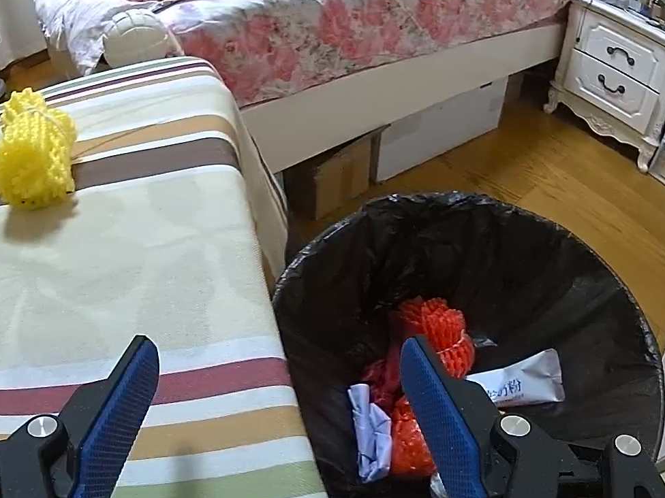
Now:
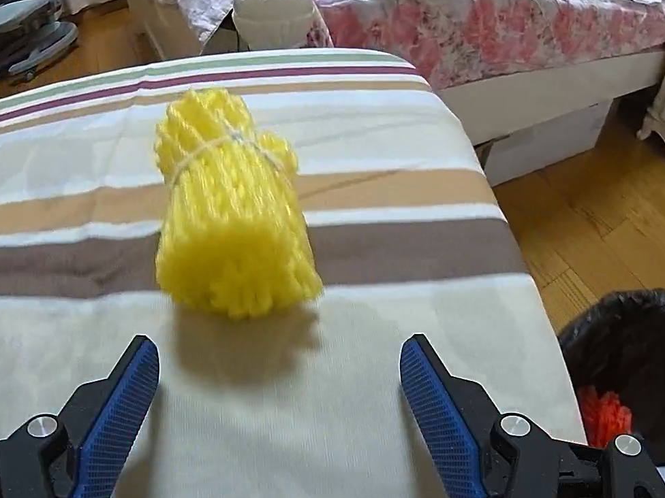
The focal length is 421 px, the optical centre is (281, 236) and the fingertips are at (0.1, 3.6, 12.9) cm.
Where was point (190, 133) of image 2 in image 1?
[11, 112]
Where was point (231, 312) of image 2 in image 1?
[23, 198]
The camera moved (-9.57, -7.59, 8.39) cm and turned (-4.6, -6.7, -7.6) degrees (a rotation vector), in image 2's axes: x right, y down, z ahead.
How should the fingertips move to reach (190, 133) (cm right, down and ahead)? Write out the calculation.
Match in image 1: (11, 112)
Lens distortion: too large to triangulate
Depth by eye ≈ 13.0 cm
Right of the camera = (x - centre x) · depth / focal length = (190 - 281) · 13.0 / 421 = -2.8 cm
Down from the camera = (y - centre y) · depth / focal length = (133 - 236) · 13.0 / 421 = -3.2 cm
From the fingertips = (right, down, depth) - fingertips = (-2.8, -3.2, 13.0) - (0.1, 3.6, 12.9) = (-2.9, -6.8, 0.1) cm
Between the fingers? no
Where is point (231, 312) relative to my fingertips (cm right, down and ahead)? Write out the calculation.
Match in image 1: (23, 198)
Lens distortion: too large to triangulate
Depth by eye ≈ 12.3 cm
Right of the camera = (x - centre x) · depth / focal length = (231 - 281) · 12.3 / 421 = -1.5 cm
Down from the camera = (y - centre y) · depth / focal length = (312 - 236) · 12.3 / 421 = 2.2 cm
From the fingertips = (right, down, depth) - fingertips = (-1.5, 2.2, 12.3) - (0.1, 3.6, 12.9) = (-1.6, -1.4, -0.6) cm
Between the fingers? maybe
